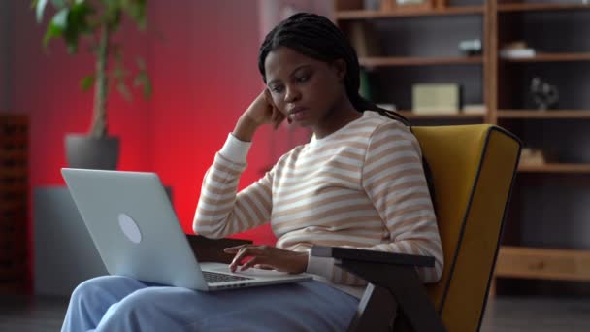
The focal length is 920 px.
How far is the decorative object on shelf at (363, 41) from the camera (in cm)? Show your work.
Opposite edges: (362, 20), (362, 57)
True size: about 19.2 cm
Apparent size = 57 - 20 = 37 px
Distance from the camera = focal length * true size / apparent size = 920 * 19.2 / 37 = 477.4 cm
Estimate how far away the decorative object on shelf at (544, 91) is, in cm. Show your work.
Opposite edges: (539, 77), (539, 109)
True size: about 16.2 cm
Apparent size = 109 - 77 = 32 px
Distance from the camera = focal length * true size / apparent size = 920 * 16.2 / 32 = 465.8 cm
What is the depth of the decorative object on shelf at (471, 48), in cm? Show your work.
Opposite edges: (458, 47), (482, 47)
True size: about 12.0 cm
Apparent size = 482 - 458 = 24 px
Distance from the camera = focal length * true size / apparent size = 920 * 12.0 / 24 = 460.0 cm
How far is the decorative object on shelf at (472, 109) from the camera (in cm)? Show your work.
Opposite edges: (462, 108), (486, 109)
True size: about 12.0 cm
Apparent size = sqrt((486 - 462)^2 + (109 - 108)^2) = 24 px
Distance from the camera = focal length * true size / apparent size = 920 * 12.0 / 24 = 460.0 cm
